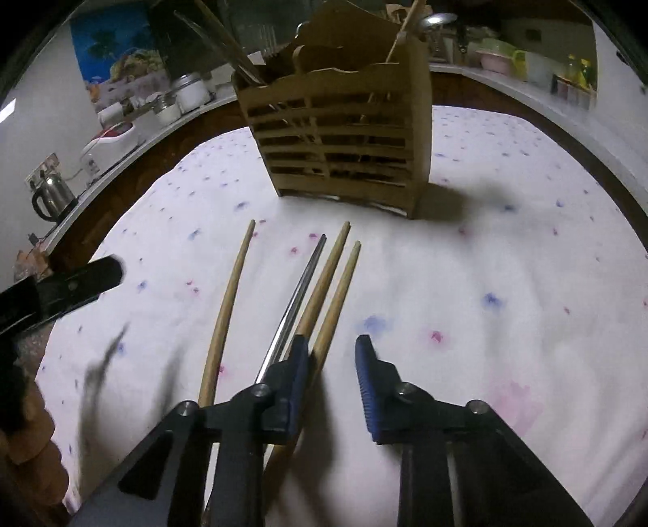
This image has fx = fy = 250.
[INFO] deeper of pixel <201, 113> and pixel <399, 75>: pixel <201, 113>
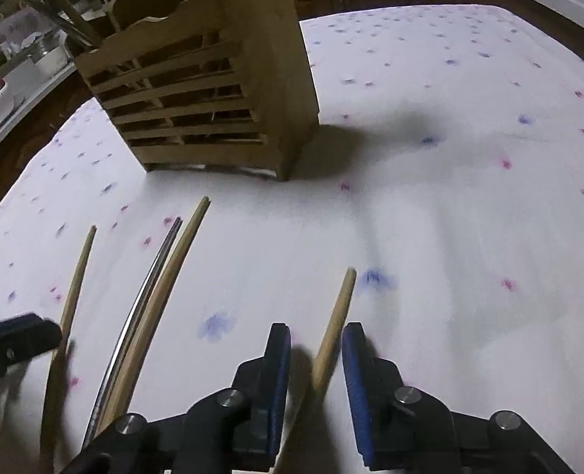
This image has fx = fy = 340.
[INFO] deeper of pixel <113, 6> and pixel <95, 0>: pixel <95, 0>
